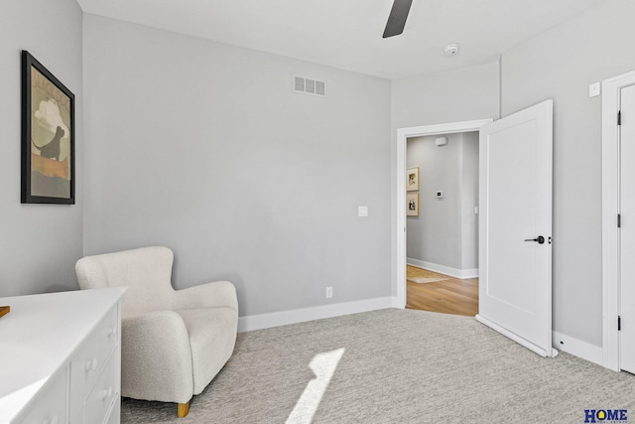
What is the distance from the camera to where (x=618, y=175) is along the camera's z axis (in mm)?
2193

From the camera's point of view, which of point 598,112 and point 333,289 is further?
point 333,289

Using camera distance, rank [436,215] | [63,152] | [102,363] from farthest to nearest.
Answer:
[436,215] → [63,152] → [102,363]

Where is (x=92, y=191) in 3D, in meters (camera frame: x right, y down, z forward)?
(-1.71, -0.16, 2.45)

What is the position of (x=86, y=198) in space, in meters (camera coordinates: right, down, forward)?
(-1.74, -0.10, 2.43)

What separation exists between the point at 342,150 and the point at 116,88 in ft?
6.77

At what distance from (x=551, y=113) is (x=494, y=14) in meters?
0.87

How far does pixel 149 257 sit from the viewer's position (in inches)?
90.6

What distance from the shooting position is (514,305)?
110 inches

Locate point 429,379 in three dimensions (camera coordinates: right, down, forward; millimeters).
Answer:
(729, 1095, 2107)

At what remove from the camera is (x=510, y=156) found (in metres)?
2.85

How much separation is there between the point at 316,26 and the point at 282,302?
245 centimetres

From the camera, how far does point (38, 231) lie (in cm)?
176

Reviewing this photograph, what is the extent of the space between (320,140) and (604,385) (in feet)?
9.31

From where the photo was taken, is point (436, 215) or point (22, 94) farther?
point (436, 215)

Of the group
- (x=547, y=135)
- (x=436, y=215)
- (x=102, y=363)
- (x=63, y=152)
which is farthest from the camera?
(x=436, y=215)

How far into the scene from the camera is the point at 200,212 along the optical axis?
2779 millimetres

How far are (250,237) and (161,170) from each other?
943mm

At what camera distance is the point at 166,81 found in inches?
105

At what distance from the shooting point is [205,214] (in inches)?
110

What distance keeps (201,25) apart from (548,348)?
12.1ft

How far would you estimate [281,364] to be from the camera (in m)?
2.32
